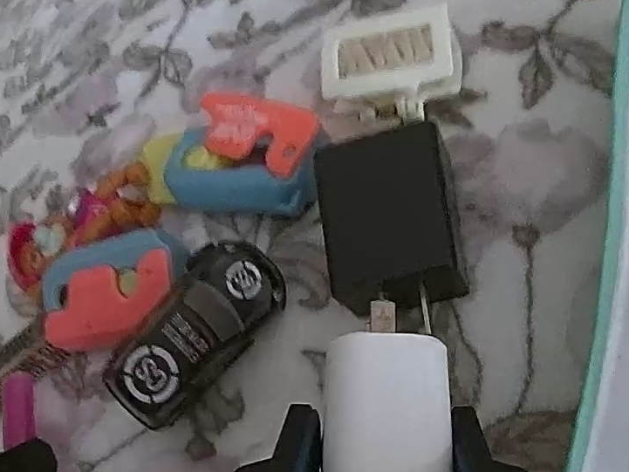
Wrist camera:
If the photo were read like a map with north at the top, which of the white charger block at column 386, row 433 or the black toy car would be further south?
the white charger block

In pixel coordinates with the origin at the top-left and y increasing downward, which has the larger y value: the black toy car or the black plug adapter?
the black toy car

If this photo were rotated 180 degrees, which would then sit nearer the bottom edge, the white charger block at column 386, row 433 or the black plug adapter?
the black plug adapter

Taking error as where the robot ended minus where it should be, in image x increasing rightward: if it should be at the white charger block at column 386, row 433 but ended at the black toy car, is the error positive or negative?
negative

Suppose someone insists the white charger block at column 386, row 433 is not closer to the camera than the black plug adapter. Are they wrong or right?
wrong

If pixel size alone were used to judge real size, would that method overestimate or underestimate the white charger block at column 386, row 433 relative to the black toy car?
overestimate

